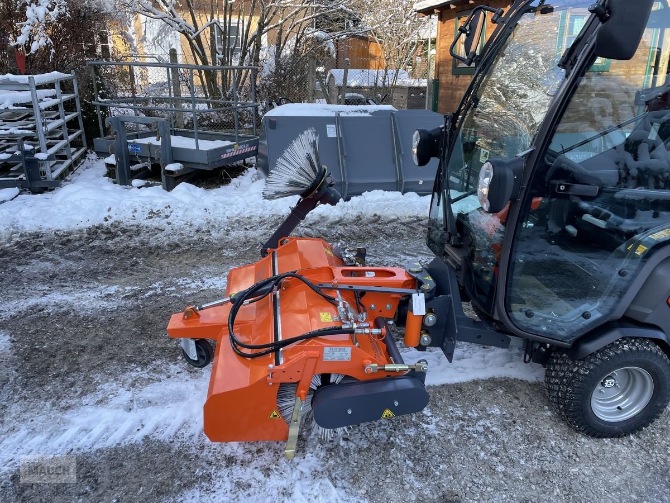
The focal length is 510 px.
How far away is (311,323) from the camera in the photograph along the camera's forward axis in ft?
8.41

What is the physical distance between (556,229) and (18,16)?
10317 millimetres

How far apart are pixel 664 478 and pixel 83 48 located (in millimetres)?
11055

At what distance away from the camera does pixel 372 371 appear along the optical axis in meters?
2.49

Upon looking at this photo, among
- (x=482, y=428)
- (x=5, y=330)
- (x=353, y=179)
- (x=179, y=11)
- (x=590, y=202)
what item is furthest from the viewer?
(x=179, y=11)

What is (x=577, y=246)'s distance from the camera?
2.61 meters

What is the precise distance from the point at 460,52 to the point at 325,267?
9535 mm

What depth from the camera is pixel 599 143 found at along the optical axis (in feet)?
8.21

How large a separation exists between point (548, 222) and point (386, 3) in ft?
51.9

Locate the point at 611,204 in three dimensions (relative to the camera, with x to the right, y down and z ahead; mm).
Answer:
(1374, -235, 2514)

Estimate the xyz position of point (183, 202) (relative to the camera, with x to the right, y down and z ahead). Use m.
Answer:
(-1.95, -0.63, 6.53)

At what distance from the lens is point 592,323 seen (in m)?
2.67

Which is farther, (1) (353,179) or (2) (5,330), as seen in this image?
(1) (353,179)

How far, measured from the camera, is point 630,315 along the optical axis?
8.84ft

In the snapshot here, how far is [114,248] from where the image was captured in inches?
218

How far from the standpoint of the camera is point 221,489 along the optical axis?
247 centimetres

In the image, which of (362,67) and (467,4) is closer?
(467,4)

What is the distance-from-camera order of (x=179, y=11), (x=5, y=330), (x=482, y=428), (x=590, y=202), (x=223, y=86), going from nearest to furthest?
(x=590, y=202) < (x=482, y=428) < (x=5, y=330) < (x=223, y=86) < (x=179, y=11)

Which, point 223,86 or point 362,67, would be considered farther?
point 362,67

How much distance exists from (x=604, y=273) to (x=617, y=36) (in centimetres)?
121

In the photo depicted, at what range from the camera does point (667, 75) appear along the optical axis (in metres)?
2.47

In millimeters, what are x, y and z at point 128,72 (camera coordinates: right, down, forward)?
(-4512, -3903, 11016)

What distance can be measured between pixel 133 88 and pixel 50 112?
1953 millimetres
